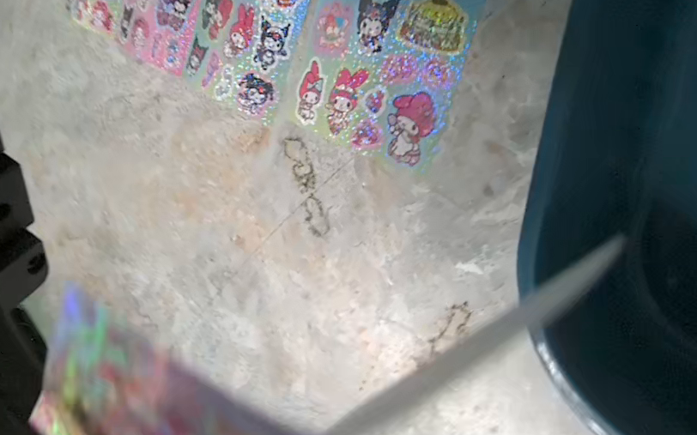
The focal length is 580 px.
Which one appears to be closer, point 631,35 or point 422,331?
point 631,35

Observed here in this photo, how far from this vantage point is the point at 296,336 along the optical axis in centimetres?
32.9

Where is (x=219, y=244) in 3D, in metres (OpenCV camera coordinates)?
(-0.082, 0.015, 0.357)

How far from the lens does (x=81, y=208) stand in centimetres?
44.6

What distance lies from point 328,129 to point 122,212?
0.642ft

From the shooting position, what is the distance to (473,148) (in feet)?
0.874

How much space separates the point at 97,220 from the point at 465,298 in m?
0.294

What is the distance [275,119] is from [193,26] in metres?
0.088

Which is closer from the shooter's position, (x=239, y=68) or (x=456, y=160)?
(x=456, y=160)

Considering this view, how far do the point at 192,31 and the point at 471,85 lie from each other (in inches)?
7.13

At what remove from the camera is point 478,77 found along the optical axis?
26.1cm

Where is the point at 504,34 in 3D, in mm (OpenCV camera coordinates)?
(60, -71, 254)

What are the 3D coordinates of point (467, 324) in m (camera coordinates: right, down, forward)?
(0.048, 0.043, 0.277)

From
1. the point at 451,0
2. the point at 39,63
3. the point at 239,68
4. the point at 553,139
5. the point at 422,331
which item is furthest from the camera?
the point at 39,63

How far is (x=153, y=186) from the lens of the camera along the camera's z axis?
1.276ft

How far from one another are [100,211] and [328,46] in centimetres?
23.9

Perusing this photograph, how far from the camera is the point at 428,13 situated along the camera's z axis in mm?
269

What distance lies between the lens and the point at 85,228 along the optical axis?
0.444 m

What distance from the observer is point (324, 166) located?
30.7 centimetres

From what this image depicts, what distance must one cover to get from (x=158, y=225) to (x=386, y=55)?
19.9 centimetres

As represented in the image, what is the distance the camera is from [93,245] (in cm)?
44.0

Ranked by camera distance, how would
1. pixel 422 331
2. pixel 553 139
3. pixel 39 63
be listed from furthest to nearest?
pixel 39 63 → pixel 422 331 → pixel 553 139
